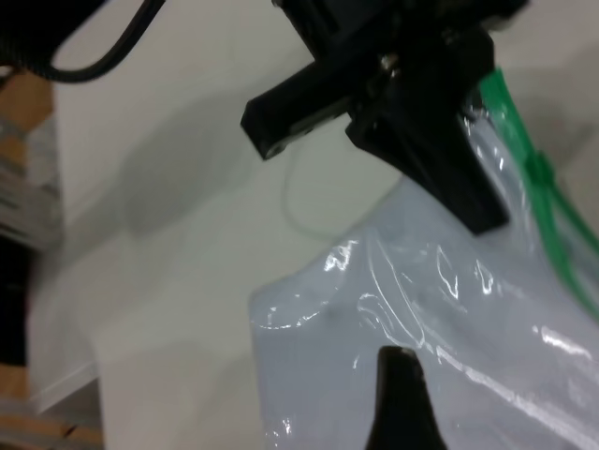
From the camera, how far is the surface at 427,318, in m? It's about 0.303 m away.
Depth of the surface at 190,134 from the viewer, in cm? I'd say 47.6 cm.
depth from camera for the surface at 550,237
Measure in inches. 11.1 in, roughly.
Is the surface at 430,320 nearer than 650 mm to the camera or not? Yes
